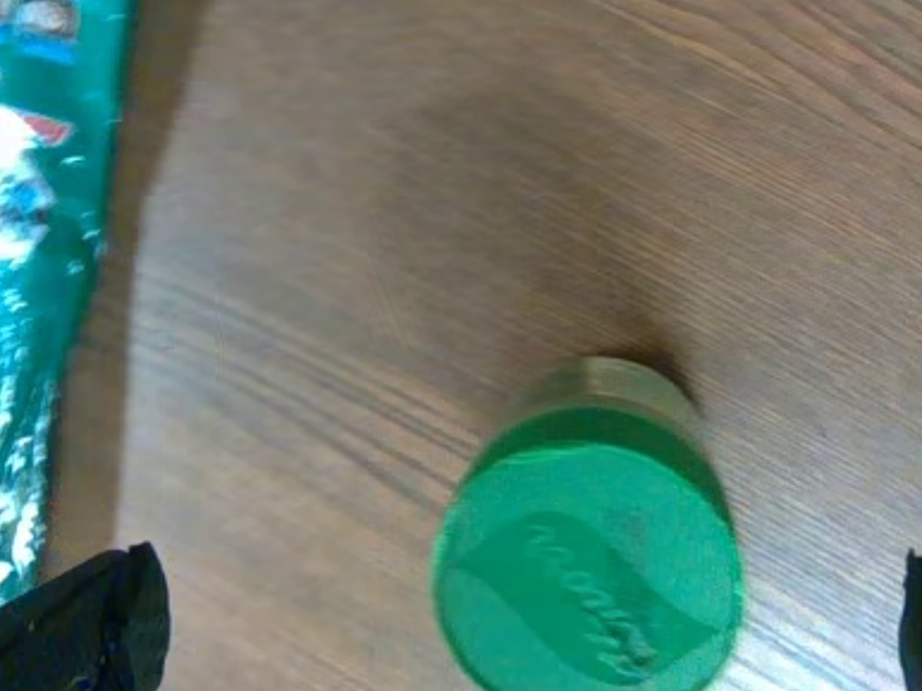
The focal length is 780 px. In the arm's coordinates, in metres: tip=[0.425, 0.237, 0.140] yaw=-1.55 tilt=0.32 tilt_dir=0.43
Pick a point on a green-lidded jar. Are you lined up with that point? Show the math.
Green-lidded jar: pixel (586, 548)
Where the gripper would land: (555, 450)
Offset right in the image ≈ 0.007 m
Offset up in the image ≈ -0.020 m
Image right, in the arm's axes = (cos(yaw), sin(yaw)) = (cos(-1.55), sin(-1.55)) = (0.021, -1.000)
Image up, in the arm's axes = (-sin(yaw), cos(yaw)) = (1.000, 0.021)
Move = offset right × image right + offset up × image up = 0.007 × (0.021, -1.000) + (-0.020) × (1.000, 0.021) = (-0.020, -0.007) m
New position = tip + move = (0.425, 0.237) + (-0.020, -0.007) = (0.405, 0.230) m
Distance to move = √((-0.020)² + (-0.007)²) = 0.021 m
Lined up (within 0.02 m)? 0.021 ≥ 0.02, so no
